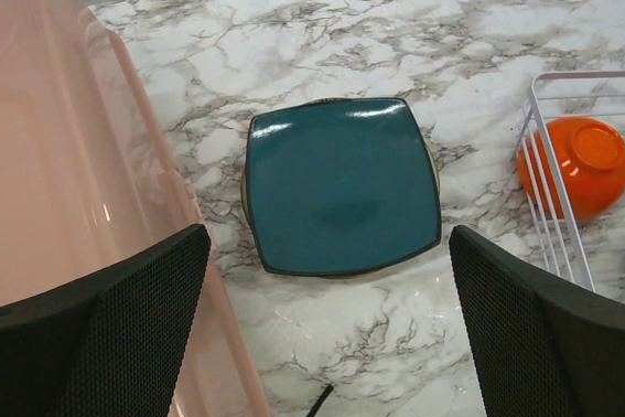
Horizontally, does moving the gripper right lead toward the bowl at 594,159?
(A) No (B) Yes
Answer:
B
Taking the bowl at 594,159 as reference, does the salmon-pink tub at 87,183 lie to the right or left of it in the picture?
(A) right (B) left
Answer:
B
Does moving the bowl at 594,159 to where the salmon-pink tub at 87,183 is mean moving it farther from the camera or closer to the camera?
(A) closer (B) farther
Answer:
A
